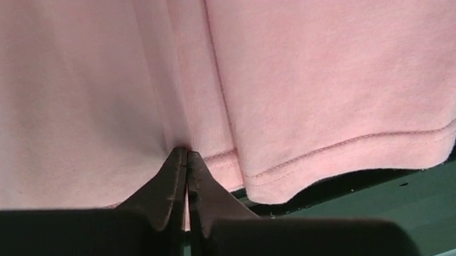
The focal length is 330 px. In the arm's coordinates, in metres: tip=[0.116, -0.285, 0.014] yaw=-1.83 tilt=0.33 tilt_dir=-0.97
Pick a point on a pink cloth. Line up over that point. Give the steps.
Pink cloth: pixel (282, 42)
Going straight down, the gripper lands at: (187, 159)
Error right in the image ≈ 0.035 m
Error up in the image ≈ 0.054 m
Image right, in the arm's axes = (cos(yaw), sin(yaw)) = (cos(-1.83), sin(-1.83)) = (-0.256, -0.967)
Image up, in the arm's axes = (-sin(yaw), cos(yaw)) = (0.967, -0.256)
Move = error right × image right + error up × image up = 0.035 × (-0.256, -0.967) + 0.054 × (0.967, -0.256) = (0.043, -0.048) m
New position = tip + move = (0.116, -0.285) + (0.043, -0.048) = (0.159, -0.333) m
Length of the move = √(0.043² + (-0.048)²) = 0.064 m
Lined up already (within 0.02 m)? 0.064 ≥ 0.02, so no
